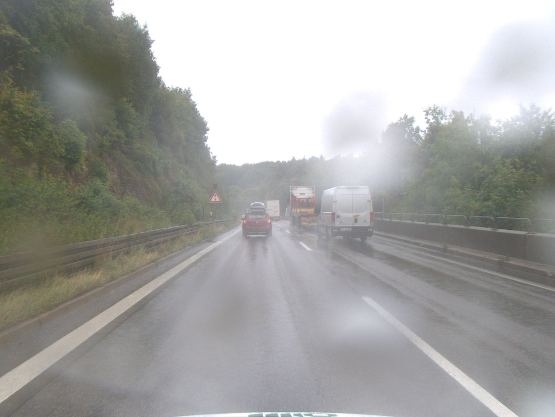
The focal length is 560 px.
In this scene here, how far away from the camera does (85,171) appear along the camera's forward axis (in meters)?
33.3

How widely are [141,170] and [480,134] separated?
25500mm

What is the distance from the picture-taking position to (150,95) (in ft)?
172

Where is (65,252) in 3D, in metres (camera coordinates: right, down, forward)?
(-3.90, 0.77, 10.21)

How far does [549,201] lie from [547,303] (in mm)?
14941

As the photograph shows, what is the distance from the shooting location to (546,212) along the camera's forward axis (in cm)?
2465

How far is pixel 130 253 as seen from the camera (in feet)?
48.9

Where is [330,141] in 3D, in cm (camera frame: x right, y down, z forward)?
(476, -573, 5082)

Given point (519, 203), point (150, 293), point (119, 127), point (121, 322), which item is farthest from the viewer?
point (119, 127)

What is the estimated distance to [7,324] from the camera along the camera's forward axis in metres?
6.35

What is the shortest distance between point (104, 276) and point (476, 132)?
26.4m

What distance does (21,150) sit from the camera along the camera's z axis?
71.1ft

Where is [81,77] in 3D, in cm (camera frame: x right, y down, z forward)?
(-1373, -871, 3882)

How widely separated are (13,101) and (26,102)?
1.38 m

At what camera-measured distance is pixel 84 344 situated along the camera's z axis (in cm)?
630

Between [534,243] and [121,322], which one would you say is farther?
[534,243]

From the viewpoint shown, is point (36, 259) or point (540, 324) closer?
point (540, 324)

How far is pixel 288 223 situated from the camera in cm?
4295

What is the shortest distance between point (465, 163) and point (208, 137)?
2198cm

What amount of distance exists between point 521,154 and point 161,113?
1606 inches

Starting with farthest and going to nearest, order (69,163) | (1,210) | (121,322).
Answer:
(69,163), (1,210), (121,322)

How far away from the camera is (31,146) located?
72.0ft

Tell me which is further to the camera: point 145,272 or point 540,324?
point 145,272
